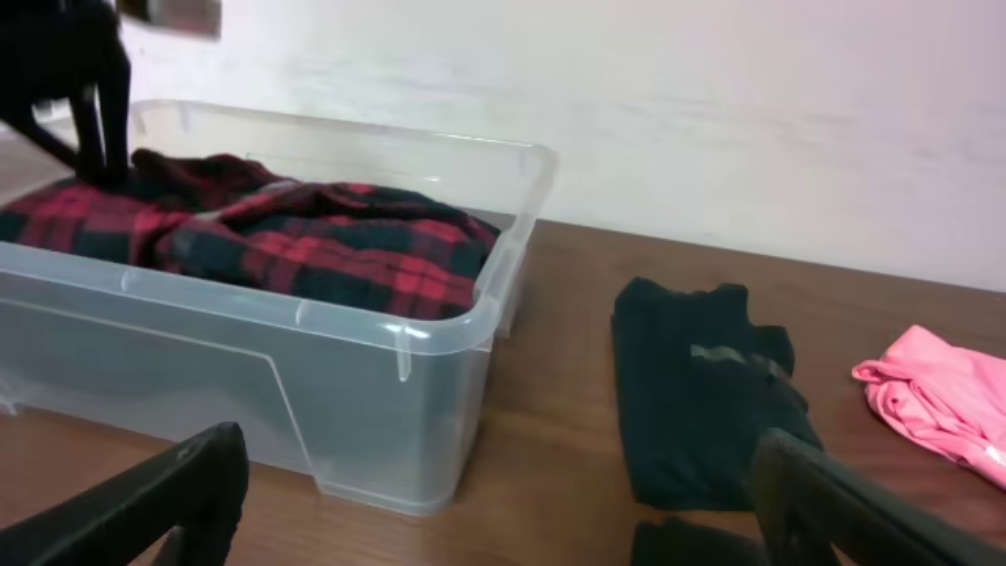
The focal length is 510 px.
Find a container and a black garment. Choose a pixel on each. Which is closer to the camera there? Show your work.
Container: pixel (283, 378), depth: about 22.7 cm
Black garment: pixel (709, 392), depth: about 32.0 cm
Depths: 22.7 < 32.0
Answer: container
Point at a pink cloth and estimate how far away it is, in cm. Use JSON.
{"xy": [943, 400], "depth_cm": 33.1}
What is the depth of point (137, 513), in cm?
6.4
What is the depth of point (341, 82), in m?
0.606
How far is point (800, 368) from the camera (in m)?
0.404
